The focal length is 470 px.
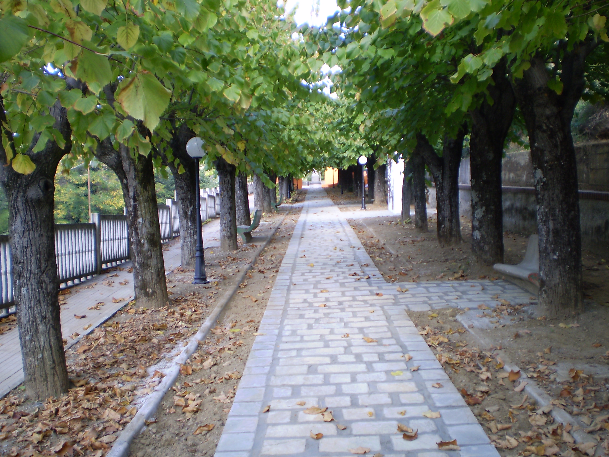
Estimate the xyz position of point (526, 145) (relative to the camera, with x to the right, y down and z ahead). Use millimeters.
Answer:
(6279, -2363, 13375)

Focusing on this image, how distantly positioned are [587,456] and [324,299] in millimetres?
4979

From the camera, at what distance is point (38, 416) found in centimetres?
411

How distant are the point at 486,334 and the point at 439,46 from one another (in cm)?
371

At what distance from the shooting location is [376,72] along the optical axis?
23.0 feet

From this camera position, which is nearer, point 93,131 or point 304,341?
point 93,131

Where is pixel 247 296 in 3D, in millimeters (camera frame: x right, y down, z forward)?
(-1041, 1236, 8594)

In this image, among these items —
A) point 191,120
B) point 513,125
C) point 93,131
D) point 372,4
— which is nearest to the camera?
point 93,131

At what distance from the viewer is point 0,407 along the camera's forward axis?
4.25 meters

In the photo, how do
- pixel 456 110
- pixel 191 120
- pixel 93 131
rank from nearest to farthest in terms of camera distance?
pixel 93 131 < pixel 191 120 < pixel 456 110

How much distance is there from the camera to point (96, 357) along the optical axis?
5504 mm

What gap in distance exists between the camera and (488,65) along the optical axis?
4.78 meters

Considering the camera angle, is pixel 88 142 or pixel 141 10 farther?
pixel 88 142

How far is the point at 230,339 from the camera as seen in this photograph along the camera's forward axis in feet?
20.5

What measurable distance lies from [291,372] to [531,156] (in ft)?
13.5

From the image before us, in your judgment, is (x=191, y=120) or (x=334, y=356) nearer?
(x=334, y=356)

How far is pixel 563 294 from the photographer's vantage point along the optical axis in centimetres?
582

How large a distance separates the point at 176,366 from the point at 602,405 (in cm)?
410

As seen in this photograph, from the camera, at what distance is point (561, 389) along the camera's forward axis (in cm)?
420

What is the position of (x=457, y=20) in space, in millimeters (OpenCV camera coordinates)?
(1001, -1363, 3090)

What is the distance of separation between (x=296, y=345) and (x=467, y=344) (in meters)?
2.04

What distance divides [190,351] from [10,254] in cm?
425

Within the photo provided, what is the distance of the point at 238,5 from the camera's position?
625 cm
